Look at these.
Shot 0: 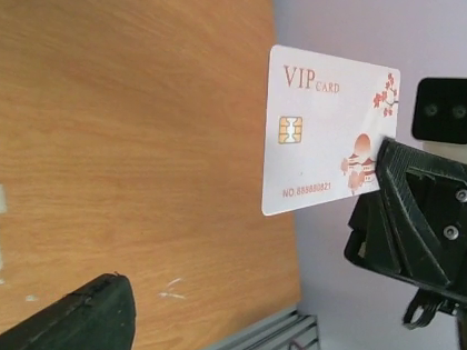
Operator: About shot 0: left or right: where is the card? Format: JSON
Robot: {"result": "right"}
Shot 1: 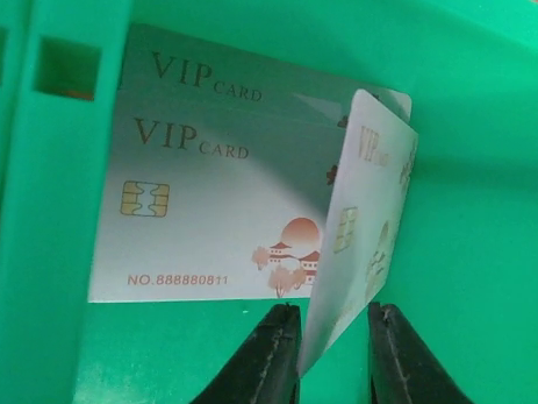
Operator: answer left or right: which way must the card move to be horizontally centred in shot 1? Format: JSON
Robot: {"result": "right"}
